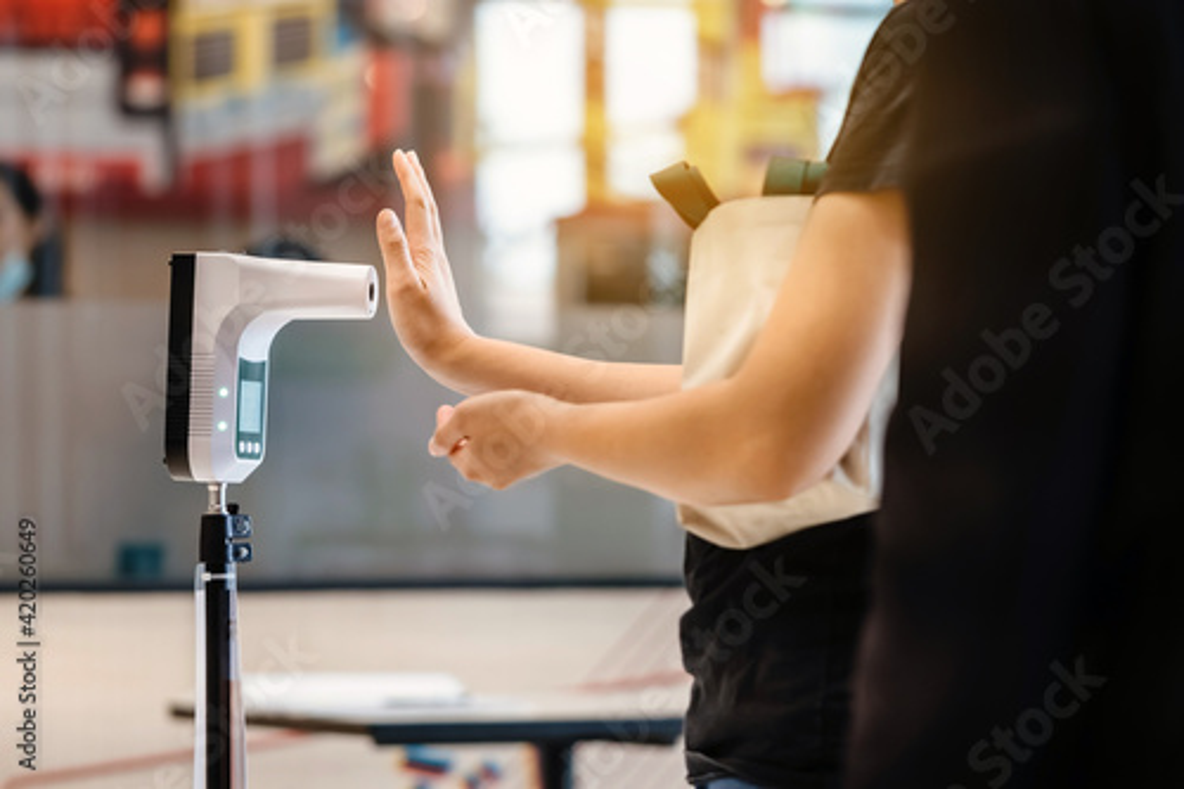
the point at <983, 287> depth from viewpoint: 1.39 m.
measured depth of the white plastic casing: 1.79 m.
3D dist the white plastic casing at <247, 337> to the point at <666, 420>: 0.40 m.
the point at <943, 553> camera depth: 1.37 m.
distance camera to the point at <666, 420>: 1.53 m.
